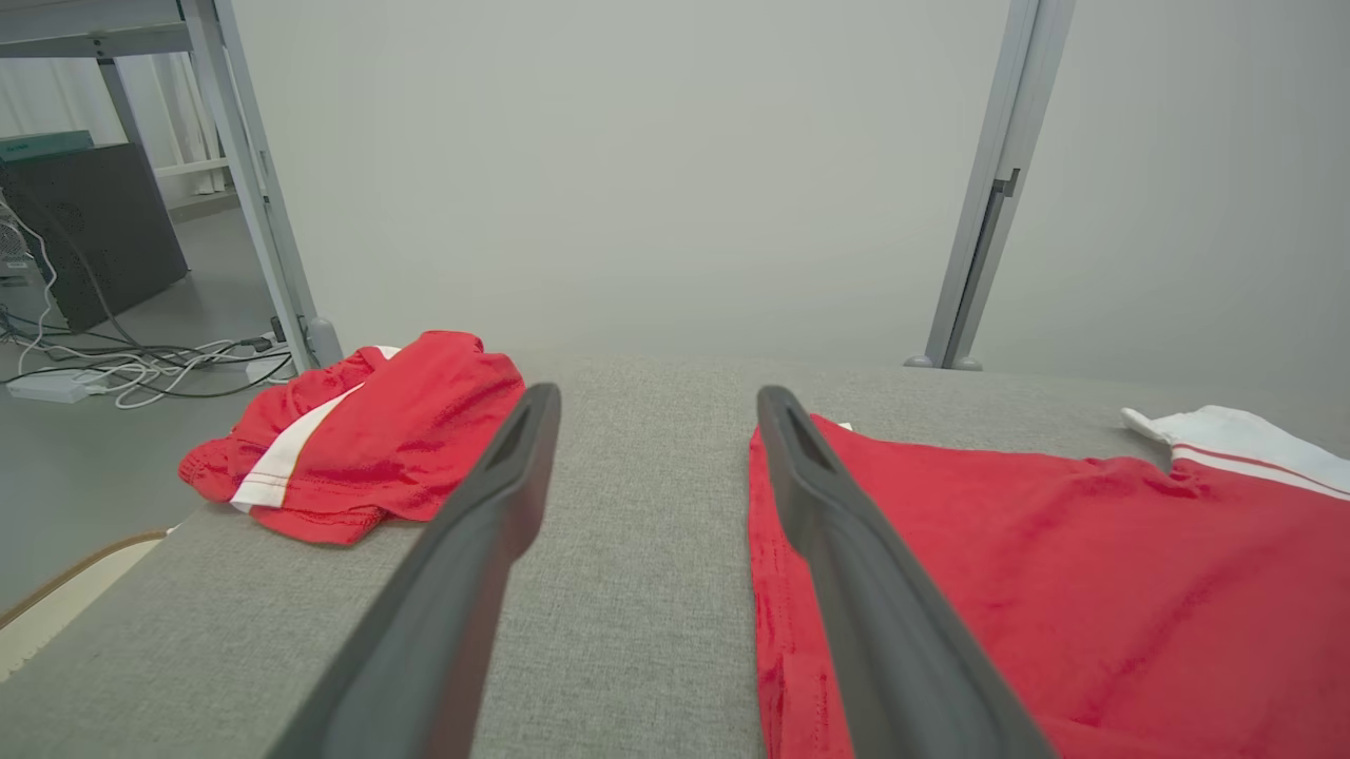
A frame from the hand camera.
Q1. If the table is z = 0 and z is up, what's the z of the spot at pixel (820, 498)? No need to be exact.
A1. Approximately 15 cm.

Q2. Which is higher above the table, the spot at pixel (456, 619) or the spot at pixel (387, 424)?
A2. The spot at pixel (456, 619).

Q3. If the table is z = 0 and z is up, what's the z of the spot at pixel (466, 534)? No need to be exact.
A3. Approximately 15 cm.

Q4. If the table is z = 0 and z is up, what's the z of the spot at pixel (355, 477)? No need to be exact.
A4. Approximately 2 cm.

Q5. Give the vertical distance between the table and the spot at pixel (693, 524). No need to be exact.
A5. Approximately 0 cm.

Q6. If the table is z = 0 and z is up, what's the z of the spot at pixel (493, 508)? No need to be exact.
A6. Approximately 15 cm.

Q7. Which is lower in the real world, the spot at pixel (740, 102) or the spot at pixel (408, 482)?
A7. The spot at pixel (408, 482).

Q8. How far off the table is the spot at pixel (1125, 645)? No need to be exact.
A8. Approximately 0 cm.

